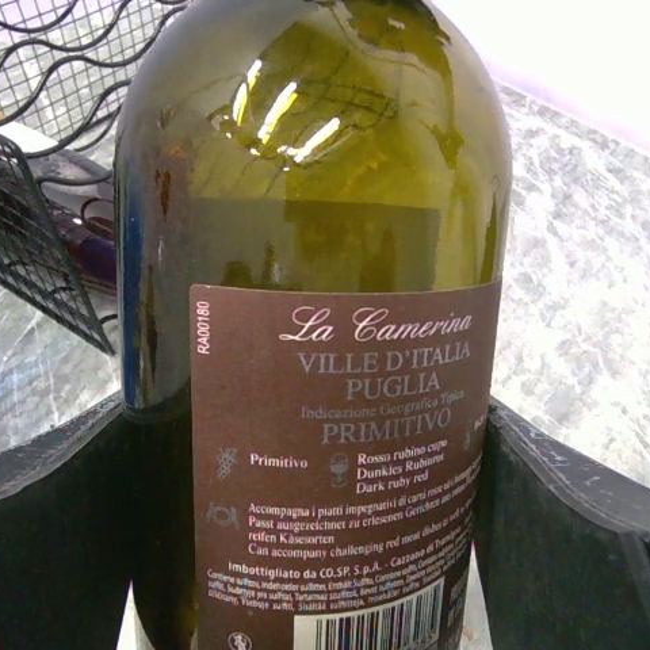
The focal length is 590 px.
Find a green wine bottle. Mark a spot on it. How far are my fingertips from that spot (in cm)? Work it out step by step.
Where the fingertips would meet: at (314, 397), depth ≈ 14.9 cm
Green wine bottle: at (313, 161), depth ≈ 8.0 cm
Forward = object depth − fingertip depth = 8.0 − 14.9 = -6.9 cm
Right of the fingertips ≈ 0.3 cm
Down from the fingertips ≈ -4.0 cm
Total distance = √(forward² + right² + down²) = √((-6.9)² + 0.3² + (-4.0)²) = 8.0 cm
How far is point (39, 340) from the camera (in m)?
0.36
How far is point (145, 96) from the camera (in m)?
0.09
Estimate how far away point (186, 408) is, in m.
0.09
